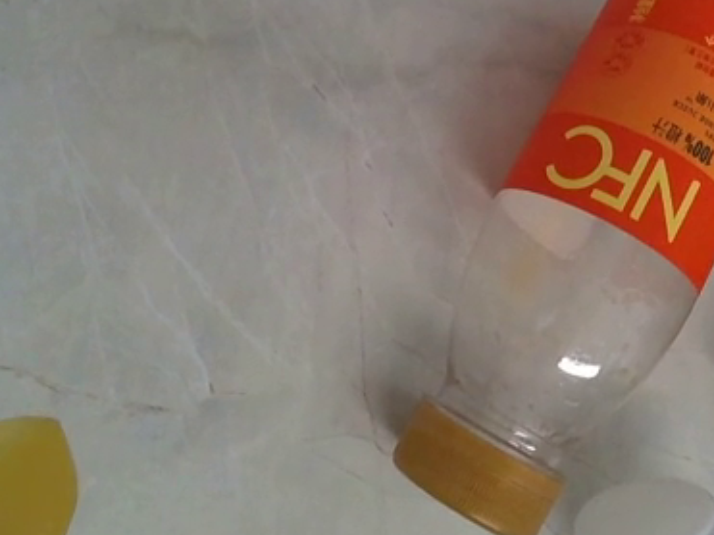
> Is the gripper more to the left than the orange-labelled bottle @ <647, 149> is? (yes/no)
Yes
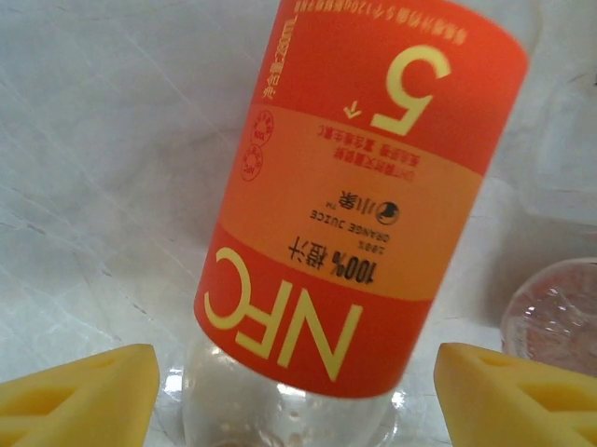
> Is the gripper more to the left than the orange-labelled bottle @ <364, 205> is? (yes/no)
Yes
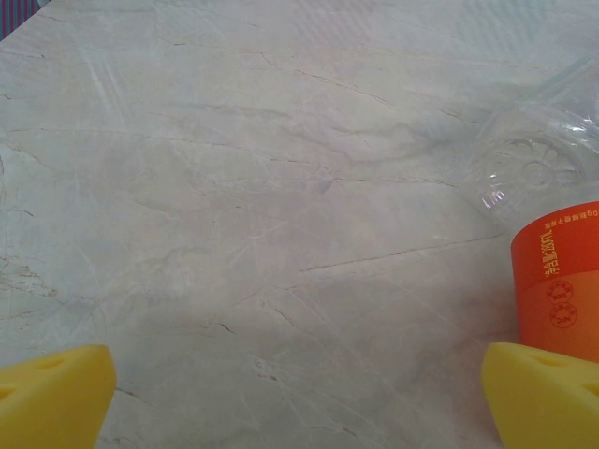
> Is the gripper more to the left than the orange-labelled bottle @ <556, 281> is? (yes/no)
Yes
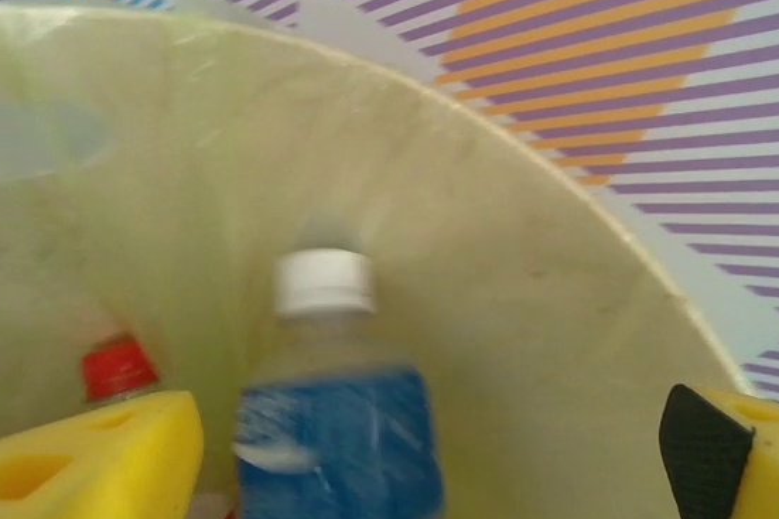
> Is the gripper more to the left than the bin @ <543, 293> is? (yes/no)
Yes
